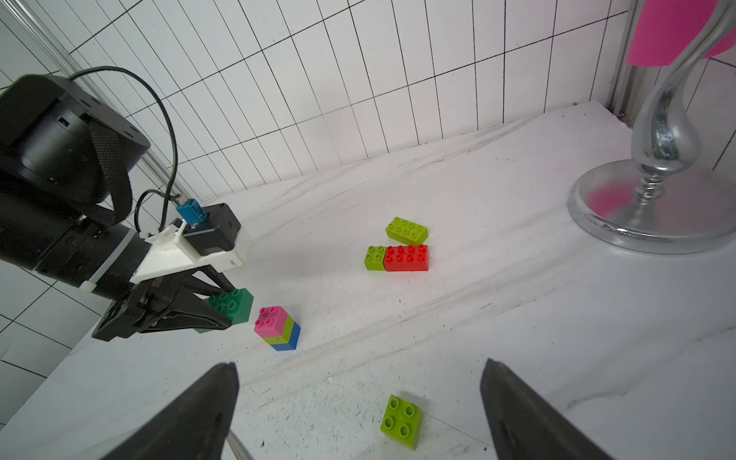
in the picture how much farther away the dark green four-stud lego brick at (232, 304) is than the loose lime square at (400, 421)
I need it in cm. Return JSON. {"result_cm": 4.8}
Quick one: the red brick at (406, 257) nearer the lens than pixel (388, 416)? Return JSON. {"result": false}
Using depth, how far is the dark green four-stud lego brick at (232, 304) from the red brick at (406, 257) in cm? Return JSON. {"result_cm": 23.4}
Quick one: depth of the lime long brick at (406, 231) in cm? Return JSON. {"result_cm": 42.3}
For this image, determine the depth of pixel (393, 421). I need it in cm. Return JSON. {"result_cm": 24.9}
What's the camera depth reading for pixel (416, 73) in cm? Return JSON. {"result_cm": 54.3}
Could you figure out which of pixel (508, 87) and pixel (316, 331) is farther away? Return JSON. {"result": "pixel (508, 87)"}
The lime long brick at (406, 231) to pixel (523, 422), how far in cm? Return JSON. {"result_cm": 35.4}
